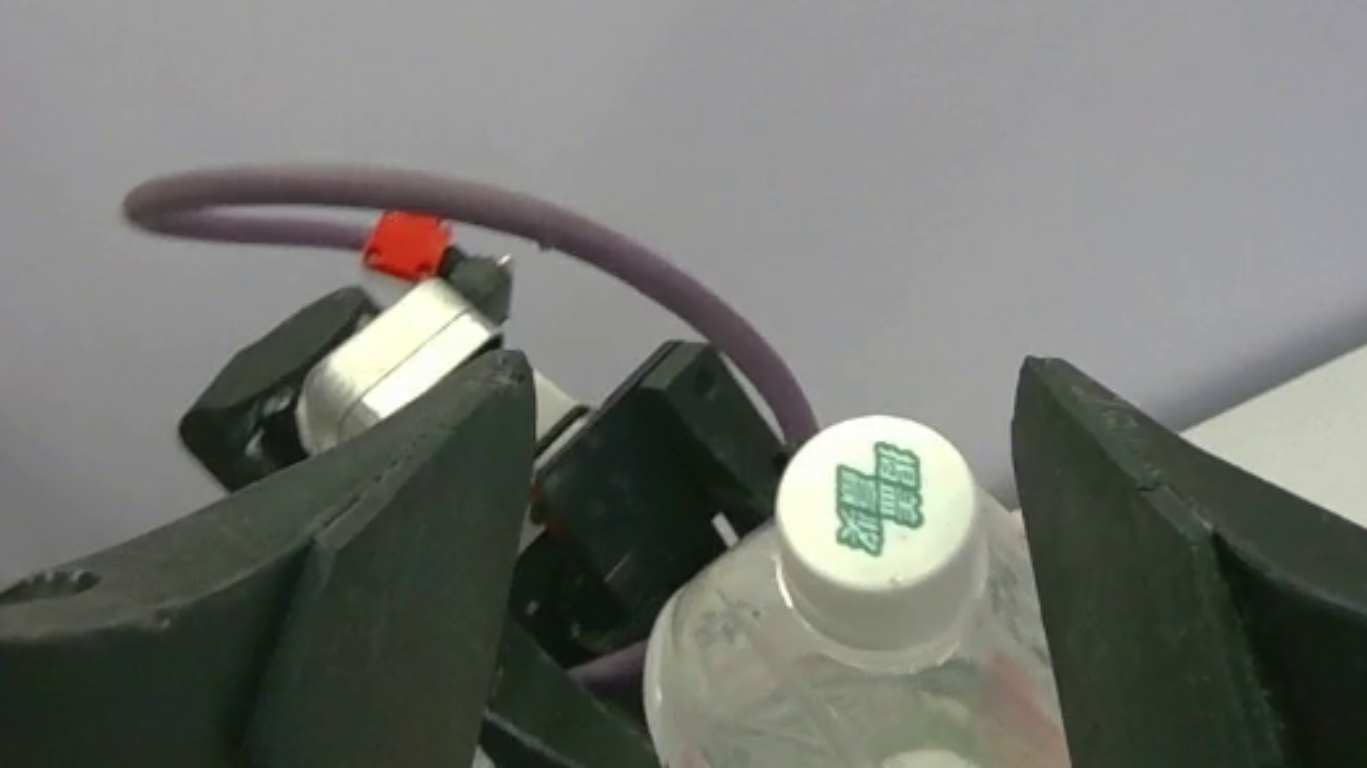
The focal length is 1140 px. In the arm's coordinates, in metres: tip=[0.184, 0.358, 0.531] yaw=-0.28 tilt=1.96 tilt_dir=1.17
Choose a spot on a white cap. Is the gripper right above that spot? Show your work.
White cap: pixel (882, 560)
Spot straight below the gripper: (844, 571)
Offset right in the image ~ 0.005 m
Offset up in the image ~ 0.000 m
Image right, in the arm's axes = (cos(yaw), sin(yaw)) = (cos(-0.28), sin(-0.28)) = (0.961, -0.276)
Image up, in the arm's axes = (-sin(yaw), cos(yaw)) = (0.276, 0.961)
Move = offset right * image right + offset up * image up = 0.005 * (0.961, -0.276) + 0.000 * (0.276, 0.961) = (0.005, -0.001) m
New position = tip + move = (0.184, 0.358) + (0.005, -0.001) = (0.189, 0.357) m
Distance to move = sqrt(0.005**2 + (-0.001)**2) = 0.005 m
Lined up (within 0.02 m)? 0.005 < 0.02, so yes
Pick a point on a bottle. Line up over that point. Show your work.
Bottle: pixel (845, 688)
Spot straight below the gripper: (844, 571)
Offset right in the image ~ -0.008 m
Offset up in the image ~ 0.007 m (as if seen from straight overhead; perspective puts the point's pixel below the landing spot)
Image right, in the arm's axes = (cos(yaw), sin(yaw)) = (cos(-0.28), sin(-0.28)) = (0.961, -0.276)
Image up, in the arm's axes = (-sin(yaw), cos(yaw)) = (0.276, 0.961)
Move = offset right * image right + offset up * image up = -0.008 * (0.961, -0.276) + 0.007 * (0.276, 0.961) = (-0.006, 0.009) m
New position = tip + move = (0.184, 0.358) + (-0.006, 0.009) = (0.178, 0.367) m
Distance to move = sqrt((-0.006)**2 + 0.009**2) = 0.011 m
Lined up already (within 0.02 m)? 0.011 < 0.02, so yes
